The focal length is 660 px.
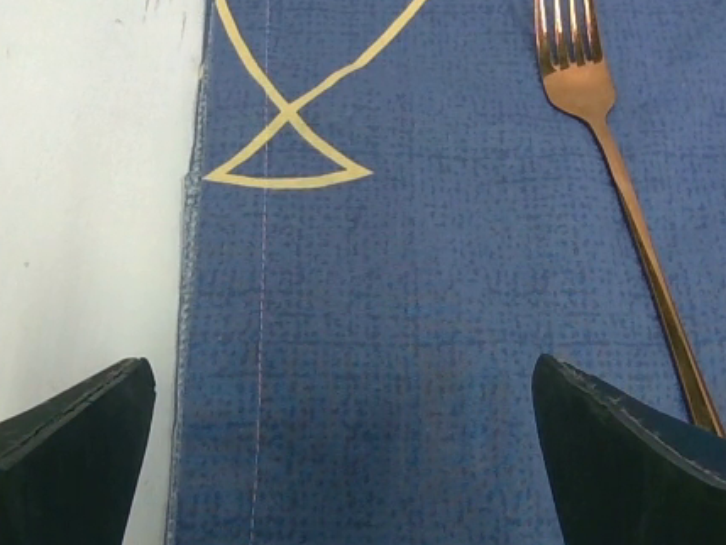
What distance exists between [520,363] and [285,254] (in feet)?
0.243

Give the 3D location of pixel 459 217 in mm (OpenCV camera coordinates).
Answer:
(29, -17, 203)

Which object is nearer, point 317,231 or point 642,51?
point 317,231

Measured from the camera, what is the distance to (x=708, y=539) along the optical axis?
0.258ft

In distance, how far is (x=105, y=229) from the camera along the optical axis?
198 mm

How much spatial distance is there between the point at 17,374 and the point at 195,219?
6.7 centimetres

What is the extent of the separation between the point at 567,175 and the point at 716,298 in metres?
0.057

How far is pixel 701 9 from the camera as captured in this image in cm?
24.7

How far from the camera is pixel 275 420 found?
175mm

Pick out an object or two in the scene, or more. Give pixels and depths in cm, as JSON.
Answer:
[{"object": "blue cloth", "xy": [429, 393], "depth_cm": 18.0}, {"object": "fork", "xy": [610, 154], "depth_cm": 21.5}]

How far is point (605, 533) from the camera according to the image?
10.9 centimetres

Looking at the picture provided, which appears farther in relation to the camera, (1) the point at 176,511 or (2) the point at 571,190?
(2) the point at 571,190

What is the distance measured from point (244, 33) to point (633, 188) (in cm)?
14.0

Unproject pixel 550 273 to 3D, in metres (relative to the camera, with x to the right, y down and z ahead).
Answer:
(0.055, 0.000, 0.198)

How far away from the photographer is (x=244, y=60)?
22.4 cm

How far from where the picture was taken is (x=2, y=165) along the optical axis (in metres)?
0.205

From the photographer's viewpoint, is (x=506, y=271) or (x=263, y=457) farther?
(x=506, y=271)

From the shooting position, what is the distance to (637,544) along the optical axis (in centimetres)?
9.7
